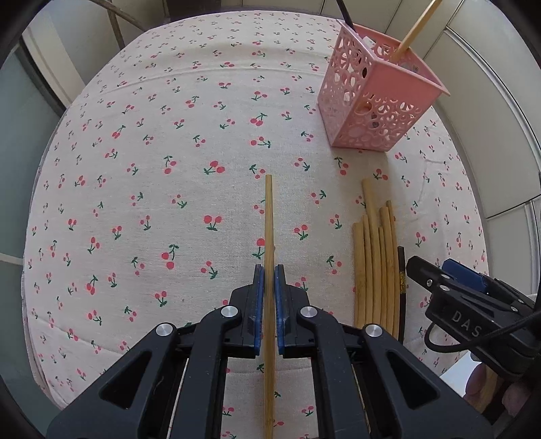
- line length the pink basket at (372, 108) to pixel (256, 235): 131 millimetres
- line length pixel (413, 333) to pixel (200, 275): 197 millimetres
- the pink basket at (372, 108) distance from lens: 126 millimetres
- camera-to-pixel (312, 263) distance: 151 millimetres
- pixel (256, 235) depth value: 153 millimetres
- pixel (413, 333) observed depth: 141 millimetres
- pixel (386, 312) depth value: 143 millimetres
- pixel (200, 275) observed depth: 140 millimetres
